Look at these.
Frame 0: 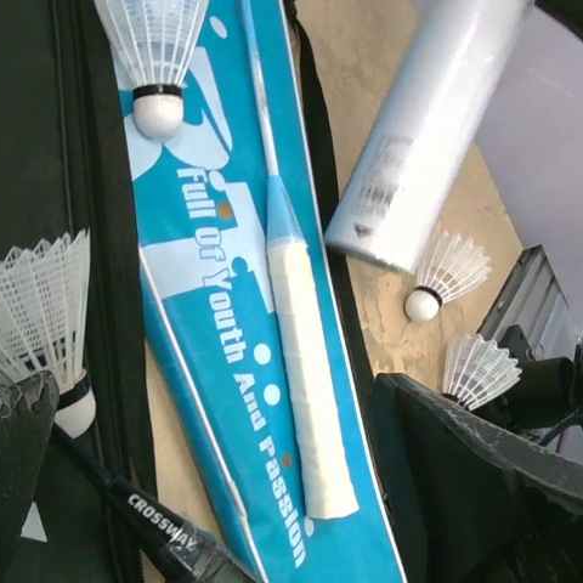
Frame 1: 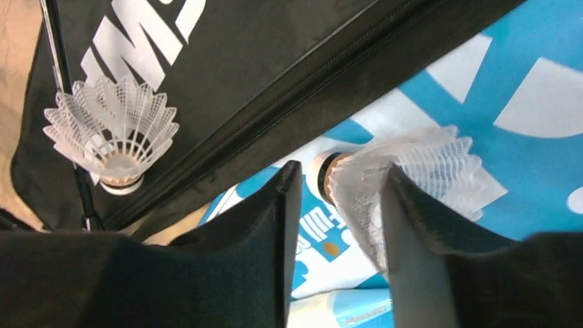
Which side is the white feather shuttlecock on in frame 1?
Left.
